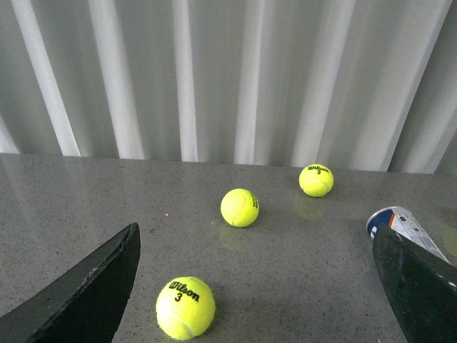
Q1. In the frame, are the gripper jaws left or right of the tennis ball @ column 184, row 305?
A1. right

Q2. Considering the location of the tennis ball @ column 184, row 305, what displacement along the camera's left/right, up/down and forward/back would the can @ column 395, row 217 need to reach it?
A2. left by 0.31 metres, down by 0.08 metres, back by 0.13 metres

